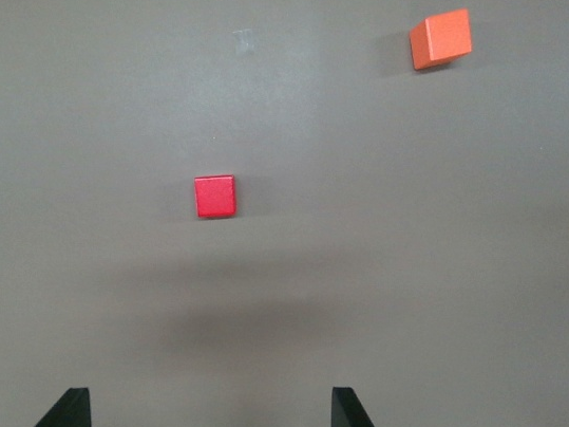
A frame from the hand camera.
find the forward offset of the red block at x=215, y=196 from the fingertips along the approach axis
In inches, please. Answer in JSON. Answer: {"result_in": 14.0}
